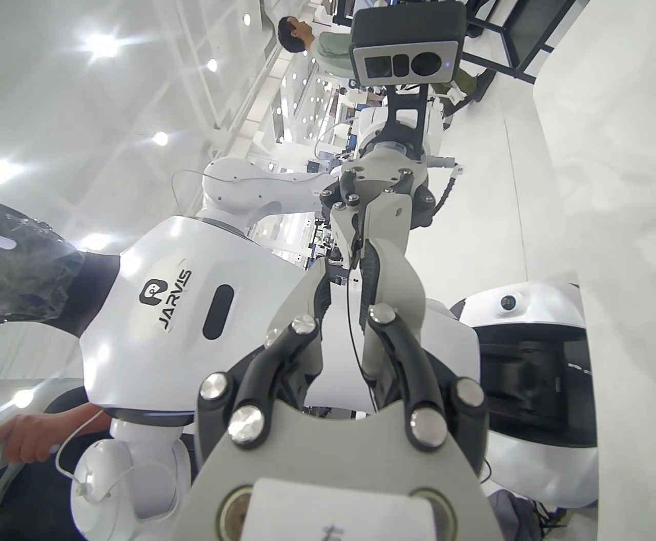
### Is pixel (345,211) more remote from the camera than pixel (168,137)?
no

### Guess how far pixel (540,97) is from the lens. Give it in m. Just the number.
0.37

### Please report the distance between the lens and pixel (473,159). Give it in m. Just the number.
1.70

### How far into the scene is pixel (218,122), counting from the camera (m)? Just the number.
4.67

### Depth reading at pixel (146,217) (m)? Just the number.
3.86

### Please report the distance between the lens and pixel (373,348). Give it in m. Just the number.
0.09

